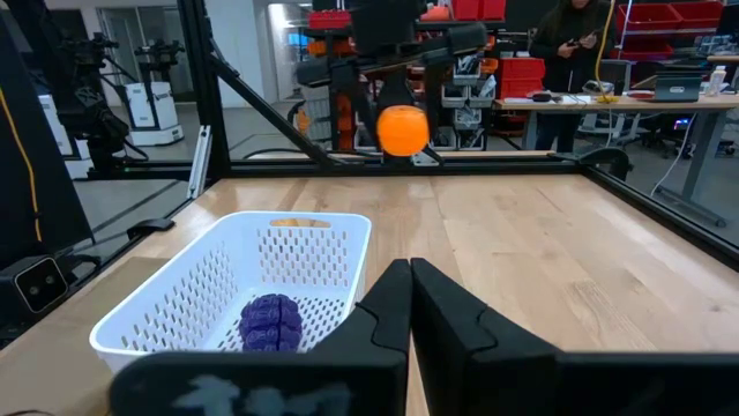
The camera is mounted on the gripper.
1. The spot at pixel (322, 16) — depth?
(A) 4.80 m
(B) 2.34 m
(B) 2.34 m
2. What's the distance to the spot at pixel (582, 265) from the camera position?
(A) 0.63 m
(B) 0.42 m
(B) 0.42 m
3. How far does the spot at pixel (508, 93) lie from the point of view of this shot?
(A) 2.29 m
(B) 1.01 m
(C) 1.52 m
(A) 2.29 m
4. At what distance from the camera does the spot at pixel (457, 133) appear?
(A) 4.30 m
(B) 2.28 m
(B) 2.28 m
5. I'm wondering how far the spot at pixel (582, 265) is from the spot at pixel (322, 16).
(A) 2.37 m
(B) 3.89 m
(A) 2.37 m
